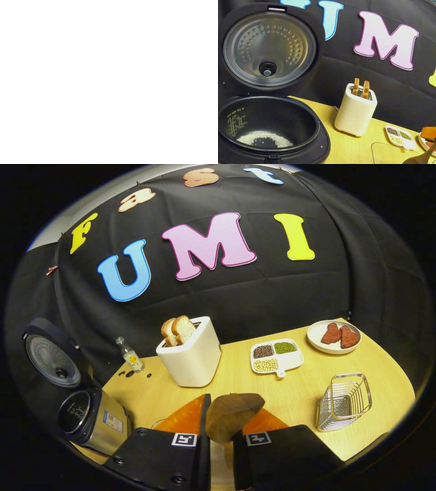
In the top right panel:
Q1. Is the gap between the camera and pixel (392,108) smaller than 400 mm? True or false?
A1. false

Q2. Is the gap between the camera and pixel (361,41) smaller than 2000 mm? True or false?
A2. true

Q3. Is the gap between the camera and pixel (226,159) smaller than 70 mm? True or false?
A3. false

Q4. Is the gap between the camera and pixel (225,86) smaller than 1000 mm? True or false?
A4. true

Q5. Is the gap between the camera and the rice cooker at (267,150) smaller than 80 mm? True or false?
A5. false

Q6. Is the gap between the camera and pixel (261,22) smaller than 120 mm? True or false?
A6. false

